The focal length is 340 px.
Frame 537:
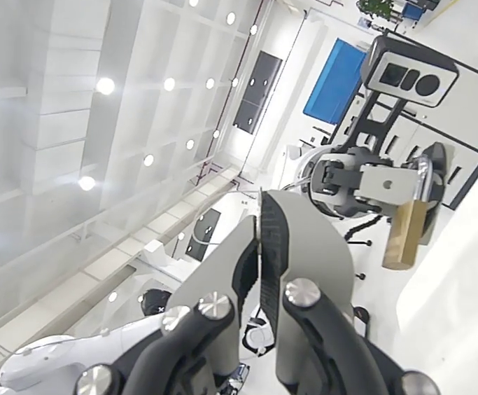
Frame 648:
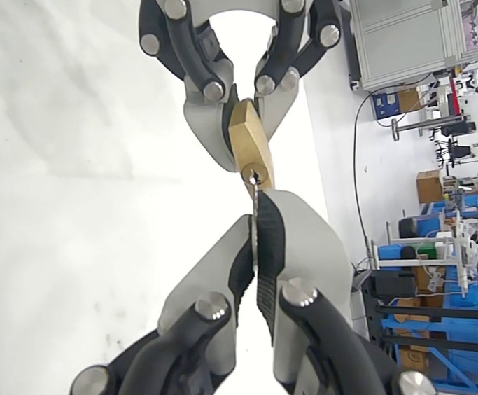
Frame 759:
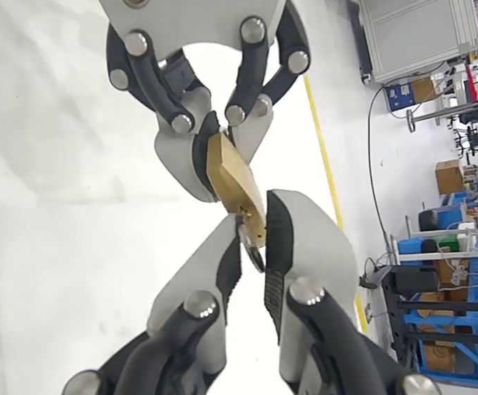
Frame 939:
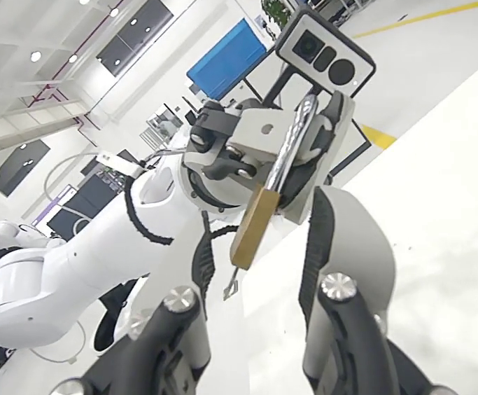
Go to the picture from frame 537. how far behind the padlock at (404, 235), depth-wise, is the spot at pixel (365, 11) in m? 5.34m.
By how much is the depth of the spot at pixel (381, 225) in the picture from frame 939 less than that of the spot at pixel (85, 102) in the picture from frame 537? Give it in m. 3.51m.
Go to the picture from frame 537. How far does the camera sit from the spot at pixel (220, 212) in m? 6.70m.
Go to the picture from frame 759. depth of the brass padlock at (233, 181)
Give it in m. 0.14m.
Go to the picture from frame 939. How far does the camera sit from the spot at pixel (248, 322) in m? 0.50m.
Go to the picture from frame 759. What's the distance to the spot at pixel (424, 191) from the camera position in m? 4.55m.
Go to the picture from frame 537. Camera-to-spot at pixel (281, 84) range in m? 6.45m.
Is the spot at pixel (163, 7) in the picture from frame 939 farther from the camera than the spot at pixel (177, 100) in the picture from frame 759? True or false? True.
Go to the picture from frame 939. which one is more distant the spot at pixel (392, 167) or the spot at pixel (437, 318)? The spot at pixel (392, 167).
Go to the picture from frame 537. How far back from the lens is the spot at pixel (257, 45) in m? 6.52m.
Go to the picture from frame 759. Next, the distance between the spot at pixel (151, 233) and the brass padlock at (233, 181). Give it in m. 0.15m.
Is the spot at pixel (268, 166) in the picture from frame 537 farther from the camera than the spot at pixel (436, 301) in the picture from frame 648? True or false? True.
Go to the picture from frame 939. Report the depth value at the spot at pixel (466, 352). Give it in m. 0.24m.
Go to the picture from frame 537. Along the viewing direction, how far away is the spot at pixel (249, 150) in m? 6.63m.
